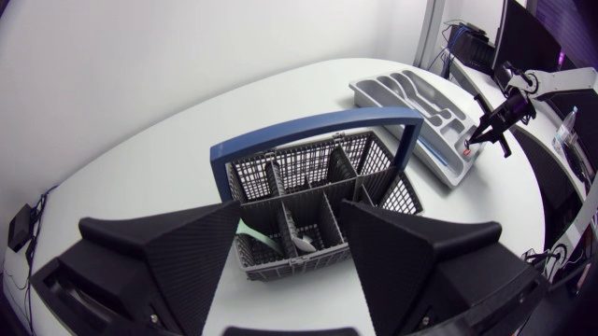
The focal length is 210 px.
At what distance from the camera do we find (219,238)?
7.9 cm

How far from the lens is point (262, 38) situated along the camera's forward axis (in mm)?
573

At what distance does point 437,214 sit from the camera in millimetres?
318

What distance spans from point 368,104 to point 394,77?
19.5 cm

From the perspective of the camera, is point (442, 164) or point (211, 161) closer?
point (211, 161)

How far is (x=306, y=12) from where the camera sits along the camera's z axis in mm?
584

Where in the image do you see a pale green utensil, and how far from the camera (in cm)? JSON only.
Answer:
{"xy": [256, 234], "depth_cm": 22.8}

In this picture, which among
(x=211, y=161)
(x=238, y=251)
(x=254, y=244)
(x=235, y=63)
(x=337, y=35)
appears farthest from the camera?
(x=337, y=35)

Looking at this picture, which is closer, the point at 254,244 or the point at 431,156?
the point at 254,244

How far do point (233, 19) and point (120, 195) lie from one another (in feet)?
1.751

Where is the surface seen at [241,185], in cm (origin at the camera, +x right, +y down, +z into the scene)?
(-7.3, 4.9, 30.8)

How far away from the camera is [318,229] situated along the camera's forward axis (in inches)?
12.09

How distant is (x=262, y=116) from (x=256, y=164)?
25.6 centimetres

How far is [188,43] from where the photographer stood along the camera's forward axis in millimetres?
458

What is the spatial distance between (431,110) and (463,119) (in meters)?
0.112

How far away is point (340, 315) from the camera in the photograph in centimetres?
22.7

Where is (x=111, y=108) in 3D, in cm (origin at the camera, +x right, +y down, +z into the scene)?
(-49.1, -12.0, 42.0)

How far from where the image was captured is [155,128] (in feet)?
1.682
